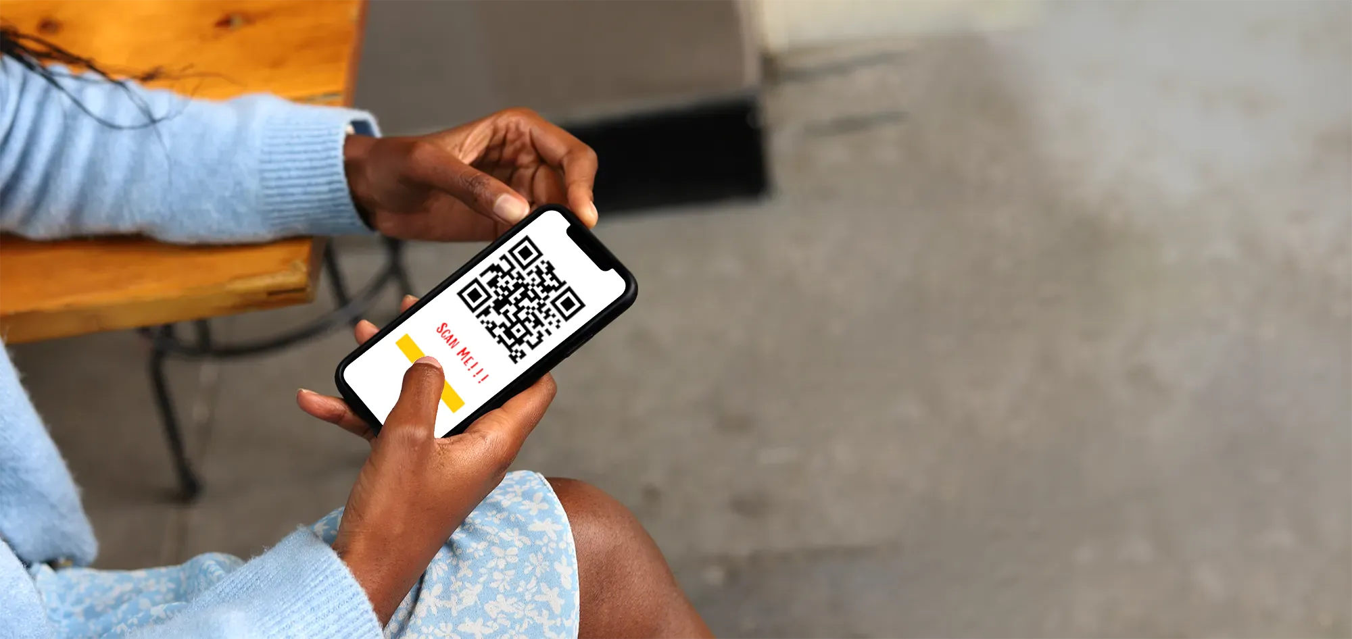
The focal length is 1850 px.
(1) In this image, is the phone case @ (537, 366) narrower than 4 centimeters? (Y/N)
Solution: N
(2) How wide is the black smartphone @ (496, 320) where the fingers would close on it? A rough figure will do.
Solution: 7 centimeters
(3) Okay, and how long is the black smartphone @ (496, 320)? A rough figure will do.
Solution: 16 centimeters
